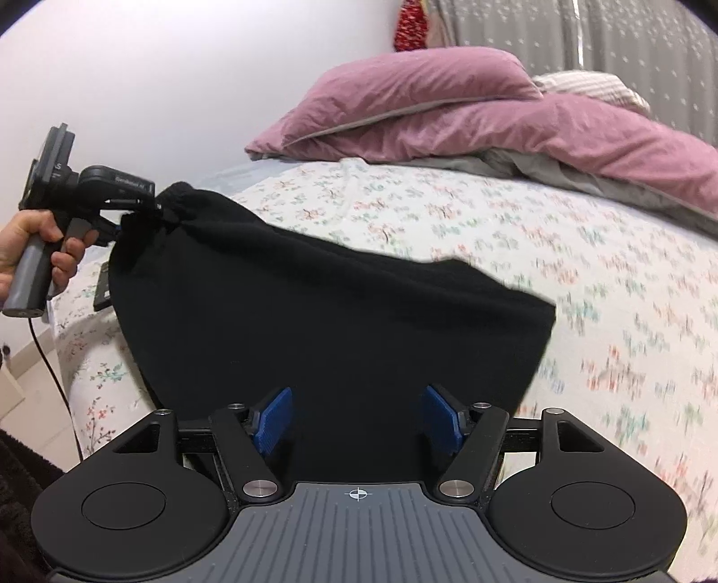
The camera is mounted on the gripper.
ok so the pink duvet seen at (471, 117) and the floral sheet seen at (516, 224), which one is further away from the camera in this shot the pink duvet
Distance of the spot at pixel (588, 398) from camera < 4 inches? no
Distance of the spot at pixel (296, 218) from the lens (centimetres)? 47 centimetres
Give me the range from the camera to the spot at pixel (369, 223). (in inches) 17 inches
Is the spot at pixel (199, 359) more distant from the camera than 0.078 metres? yes
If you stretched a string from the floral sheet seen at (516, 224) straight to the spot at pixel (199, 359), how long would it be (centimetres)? 40 centimetres
